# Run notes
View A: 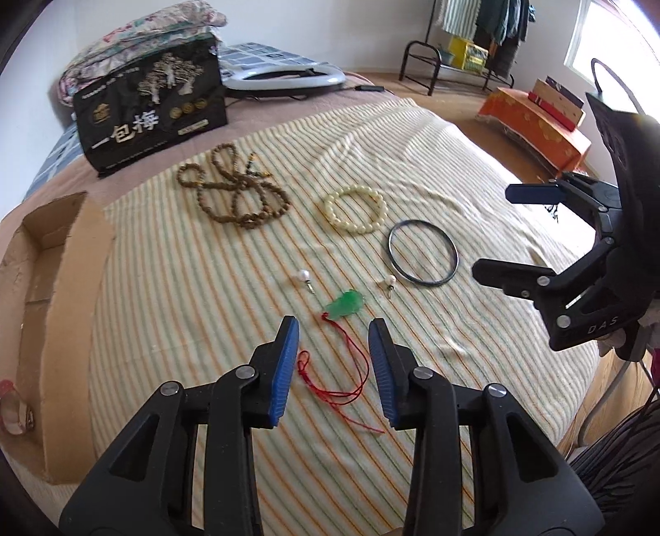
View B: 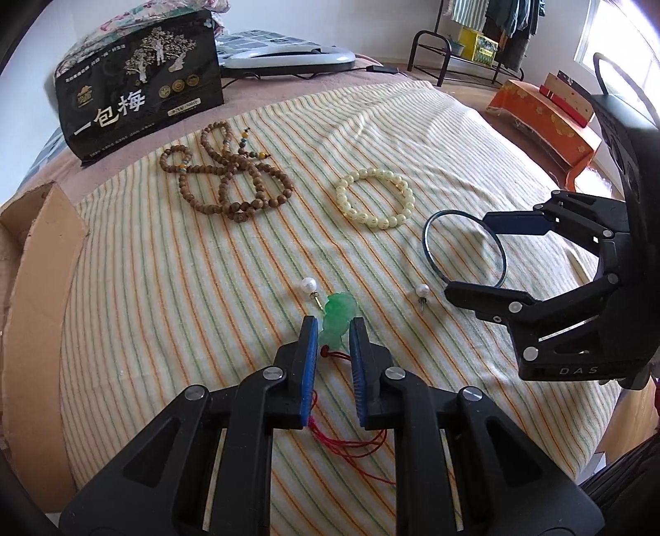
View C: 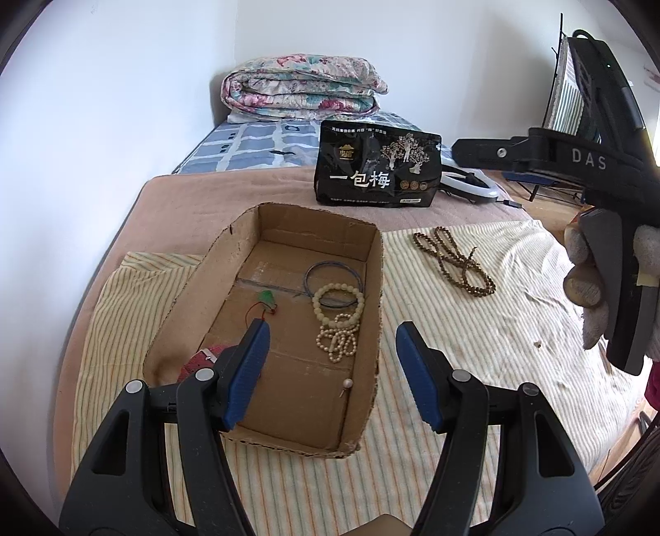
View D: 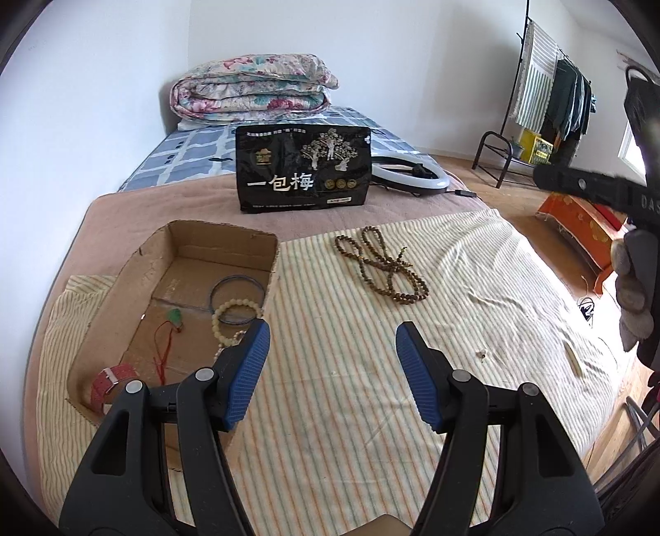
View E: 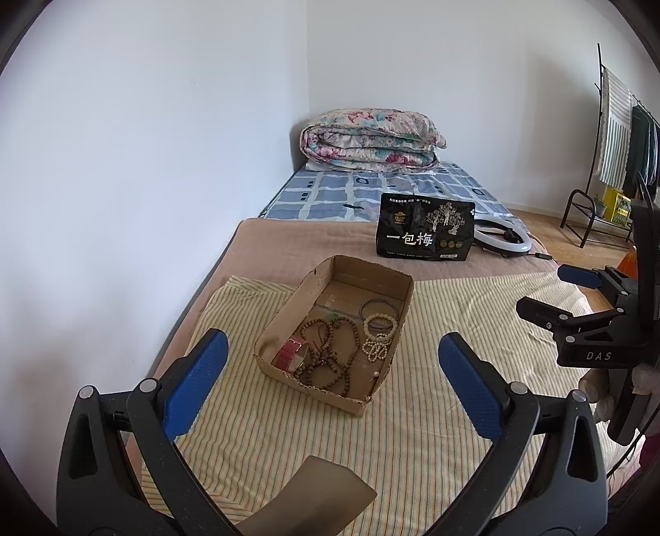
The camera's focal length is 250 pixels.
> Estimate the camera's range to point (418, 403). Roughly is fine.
approximately 300 mm
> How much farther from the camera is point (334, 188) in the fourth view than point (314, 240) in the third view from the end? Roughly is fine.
95 mm
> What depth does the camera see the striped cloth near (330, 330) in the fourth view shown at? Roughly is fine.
approximately 271 mm
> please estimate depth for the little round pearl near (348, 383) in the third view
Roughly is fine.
approximately 211 mm
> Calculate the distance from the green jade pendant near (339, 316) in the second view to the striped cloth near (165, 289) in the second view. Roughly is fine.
approximately 107 mm
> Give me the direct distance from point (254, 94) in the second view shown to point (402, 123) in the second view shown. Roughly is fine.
approximately 207 mm
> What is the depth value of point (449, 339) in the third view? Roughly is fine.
approximately 260 mm
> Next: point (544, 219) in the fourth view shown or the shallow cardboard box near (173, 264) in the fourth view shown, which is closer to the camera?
the shallow cardboard box near (173, 264) in the fourth view shown
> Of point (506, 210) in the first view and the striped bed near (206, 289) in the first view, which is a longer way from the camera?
point (506, 210) in the first view
